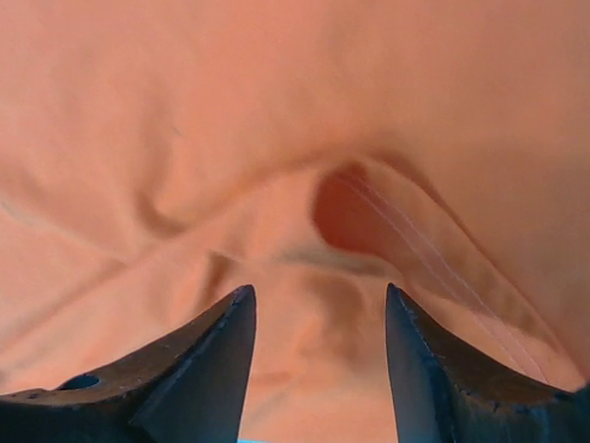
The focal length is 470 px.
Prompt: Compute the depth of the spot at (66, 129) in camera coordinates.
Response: 202 mm

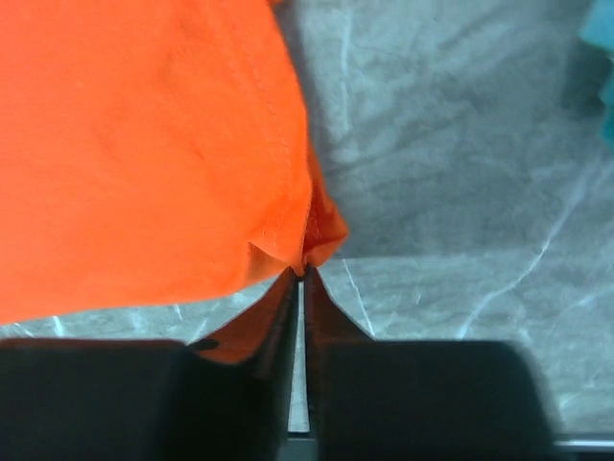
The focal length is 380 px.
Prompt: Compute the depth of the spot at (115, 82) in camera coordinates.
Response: 120 mm

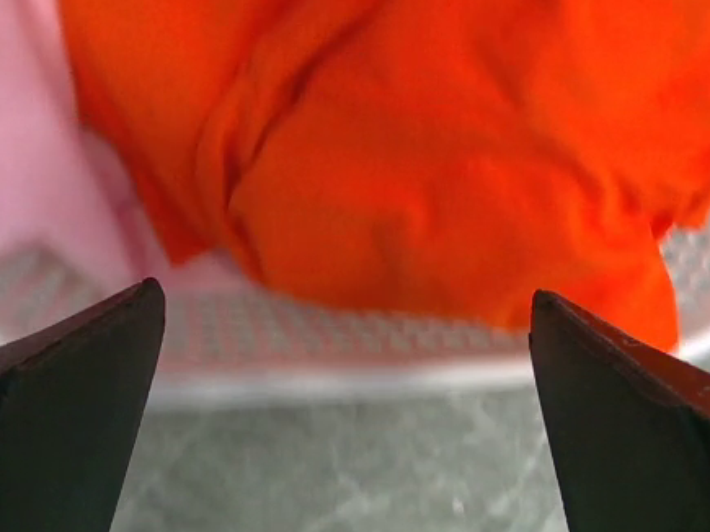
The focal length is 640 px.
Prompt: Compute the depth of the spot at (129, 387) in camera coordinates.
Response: 132 mm

